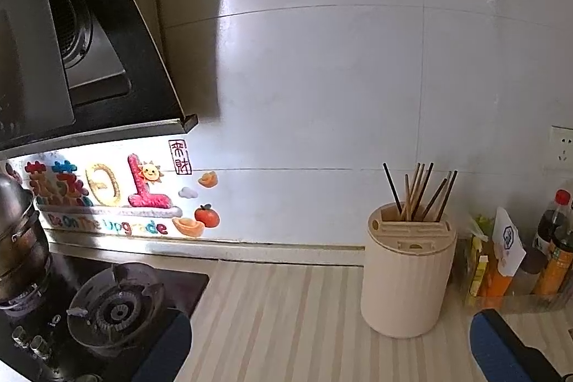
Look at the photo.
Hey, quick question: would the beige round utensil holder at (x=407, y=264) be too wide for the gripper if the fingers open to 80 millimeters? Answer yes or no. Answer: Yes
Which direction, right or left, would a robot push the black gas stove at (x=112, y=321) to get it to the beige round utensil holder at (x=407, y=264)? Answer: right
